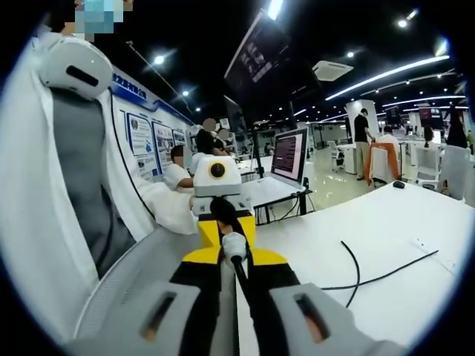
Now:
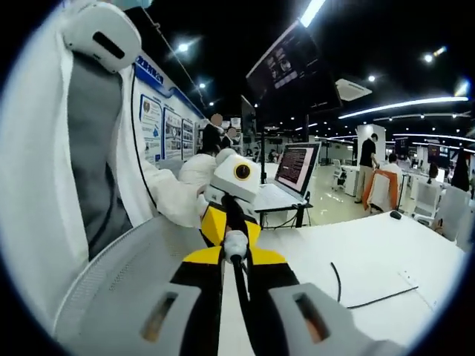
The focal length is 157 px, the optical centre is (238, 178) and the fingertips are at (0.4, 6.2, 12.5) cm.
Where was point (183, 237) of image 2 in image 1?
[186, 244]
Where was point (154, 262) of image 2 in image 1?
[161, 272]
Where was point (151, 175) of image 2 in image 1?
[145, 190]
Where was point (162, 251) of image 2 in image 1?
[167, 260]
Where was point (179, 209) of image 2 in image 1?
[177, 218]
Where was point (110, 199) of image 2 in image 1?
[110, 219]
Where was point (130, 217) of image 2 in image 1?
[132, 233]
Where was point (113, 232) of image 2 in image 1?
[117, 249]
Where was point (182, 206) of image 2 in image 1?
[179, 215]
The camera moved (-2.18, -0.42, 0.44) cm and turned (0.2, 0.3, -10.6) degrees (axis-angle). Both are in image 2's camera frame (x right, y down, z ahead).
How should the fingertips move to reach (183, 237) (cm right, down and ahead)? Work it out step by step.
Same point in image 1: (186, 244)
Lens distortion: small
Corrected for the turn = (186, 244) rotated by (-0.2, -0.3, 10.6) degrees = (174, 234)
Disparity in x = 174 - 183 = -9 px, too small to triangulate
Depth by eye ≈ 32.0 cm
Right of the camera ≈ -12.2 cm
Down from the camera ≈ 13.3 cm
Offset = (right, down, depth) - fingertips = (-12.2, 13.3, 32.0) - (0.4, 6.2, 12.5) = (-12.6, 7.1, 19.5) cm
Between the fingers? no
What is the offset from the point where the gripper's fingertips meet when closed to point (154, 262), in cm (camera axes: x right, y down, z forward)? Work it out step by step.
Same point in image 1: (161, 272)
Lens distortion: too large to triangulate
Depth by eye ≈ 21.4 cm
Right of the camera ≈ -14.5 cm
Down from the camera ≈ 14.4 cm
Offset = (right, down, depth) - fingertips = (-14.5, 14.4, 21.4) - (0.4, 6.2, 12.5) = (-14.9, 8.2, 8.9) cm
Between the fingers? no
